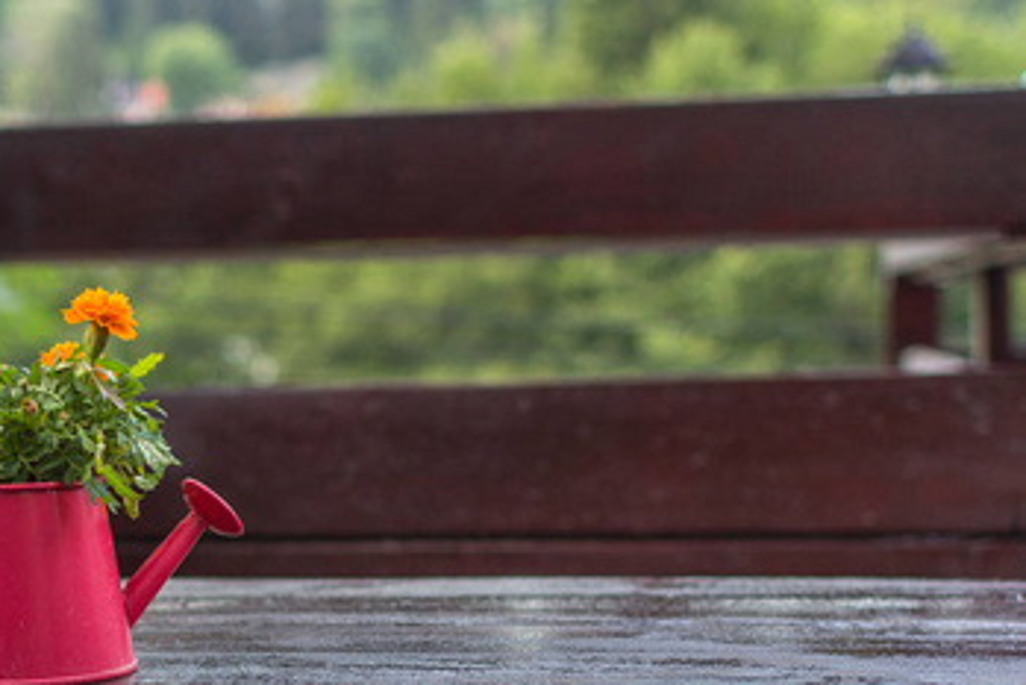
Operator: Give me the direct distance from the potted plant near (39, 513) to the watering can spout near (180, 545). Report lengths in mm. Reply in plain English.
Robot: Straight-line distance, the potted plant near (39, 513) to the watering can spout near (180, 545): 84 mm.
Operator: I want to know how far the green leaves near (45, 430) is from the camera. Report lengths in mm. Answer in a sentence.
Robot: The green leaves near (45, 430) are at a depth of 1069 mm.
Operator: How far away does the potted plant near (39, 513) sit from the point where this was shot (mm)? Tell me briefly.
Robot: The potted plant near (39, 513) sits 1074 mm from the camera.
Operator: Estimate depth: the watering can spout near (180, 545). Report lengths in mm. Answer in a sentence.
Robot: The camera's distance to the watering can spout near (180, 545) comes out to 1125 mm.
